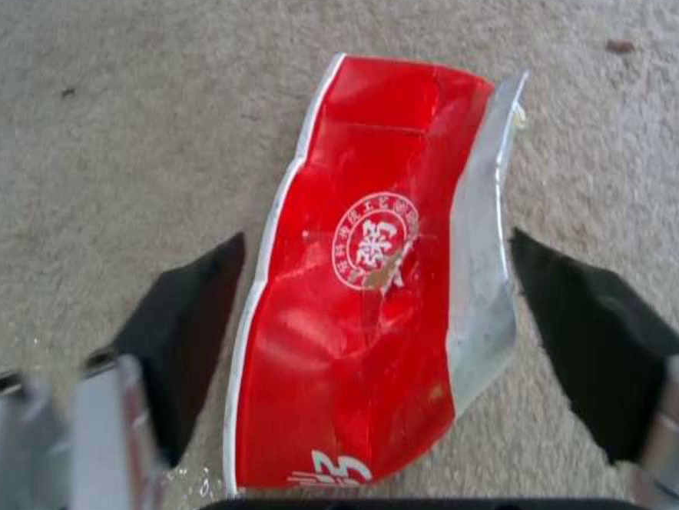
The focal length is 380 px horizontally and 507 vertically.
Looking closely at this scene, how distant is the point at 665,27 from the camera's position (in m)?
0.23

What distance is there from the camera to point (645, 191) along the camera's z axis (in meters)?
0.19

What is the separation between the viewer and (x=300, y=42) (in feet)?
0.74

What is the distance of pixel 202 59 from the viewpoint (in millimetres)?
217

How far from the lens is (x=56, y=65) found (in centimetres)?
21.0

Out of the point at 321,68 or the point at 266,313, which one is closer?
the point at 266,313

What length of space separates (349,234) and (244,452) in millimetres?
76

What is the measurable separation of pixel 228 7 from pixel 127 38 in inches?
2.37

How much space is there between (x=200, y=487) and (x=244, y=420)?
0.107 ft

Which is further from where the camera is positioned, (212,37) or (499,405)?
(212,37)

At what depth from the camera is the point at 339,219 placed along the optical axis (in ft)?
0.54

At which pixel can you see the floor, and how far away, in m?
(94,132), 0.196 m

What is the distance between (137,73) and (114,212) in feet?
0.23

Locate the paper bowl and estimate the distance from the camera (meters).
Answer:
[362, 287], 0.145 meters

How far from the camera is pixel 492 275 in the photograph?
10.4 cm

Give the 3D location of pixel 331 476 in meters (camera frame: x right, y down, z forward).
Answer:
(-0.003, 0.058, 0.130)

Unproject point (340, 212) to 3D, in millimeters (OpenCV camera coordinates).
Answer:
(1, -14, 165)

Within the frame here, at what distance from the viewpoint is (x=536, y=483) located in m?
0.15

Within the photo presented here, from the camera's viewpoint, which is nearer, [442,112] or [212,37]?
[442,112]
